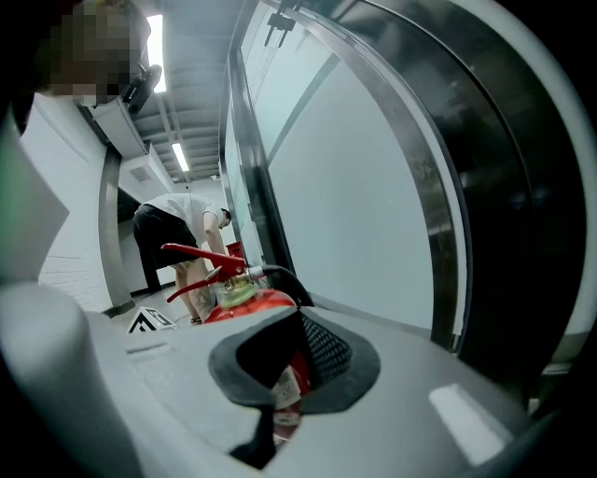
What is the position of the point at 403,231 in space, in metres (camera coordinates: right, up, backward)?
(0.187, 0.009, -0.220)

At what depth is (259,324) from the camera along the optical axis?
7.7 centimetres

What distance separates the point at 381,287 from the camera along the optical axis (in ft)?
0.920

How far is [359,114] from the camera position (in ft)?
0.717

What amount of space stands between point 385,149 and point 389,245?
179 mm

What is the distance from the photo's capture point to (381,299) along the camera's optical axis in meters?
0.284

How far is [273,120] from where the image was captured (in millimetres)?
510

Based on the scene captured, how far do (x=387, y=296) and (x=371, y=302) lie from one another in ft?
0.179

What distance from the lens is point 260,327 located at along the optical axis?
74mm

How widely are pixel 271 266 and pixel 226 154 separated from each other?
9.774 feet

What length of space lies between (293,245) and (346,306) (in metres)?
0.329

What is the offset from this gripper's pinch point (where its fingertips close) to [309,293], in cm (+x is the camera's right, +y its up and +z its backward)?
(4.8, -19.4, -48.1)

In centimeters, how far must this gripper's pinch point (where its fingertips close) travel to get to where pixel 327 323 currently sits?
3.6

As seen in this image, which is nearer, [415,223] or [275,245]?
[415,223]

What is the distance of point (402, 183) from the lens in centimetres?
20.0

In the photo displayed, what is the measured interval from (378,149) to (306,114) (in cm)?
27.2

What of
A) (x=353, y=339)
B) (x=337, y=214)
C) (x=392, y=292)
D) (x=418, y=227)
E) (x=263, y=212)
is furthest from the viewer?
(x=263, y=212)

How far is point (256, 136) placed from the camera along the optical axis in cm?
67.3

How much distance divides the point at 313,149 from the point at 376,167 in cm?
20.3

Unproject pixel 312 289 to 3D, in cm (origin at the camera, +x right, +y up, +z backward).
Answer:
(5.1, -21.8, -55.8)

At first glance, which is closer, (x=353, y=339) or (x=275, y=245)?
(x=353, y=339)

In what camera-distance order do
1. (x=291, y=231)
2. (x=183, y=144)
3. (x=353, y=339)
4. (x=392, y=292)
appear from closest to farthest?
(x=353, y=339)
(x=392, y=292)
(x=291, y=231)
(x=183, y=144)

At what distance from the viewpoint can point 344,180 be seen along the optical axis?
0.305 metres

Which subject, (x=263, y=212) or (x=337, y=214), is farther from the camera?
(x=263, y=212)

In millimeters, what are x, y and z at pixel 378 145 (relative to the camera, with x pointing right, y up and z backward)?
(145, 170, -213)

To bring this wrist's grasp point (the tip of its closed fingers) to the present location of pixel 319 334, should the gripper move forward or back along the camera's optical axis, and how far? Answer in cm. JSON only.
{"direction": "back", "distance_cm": 2.8}

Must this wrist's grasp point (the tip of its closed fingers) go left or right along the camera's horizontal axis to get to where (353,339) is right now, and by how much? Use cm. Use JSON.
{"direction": "right", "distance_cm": 3.5}
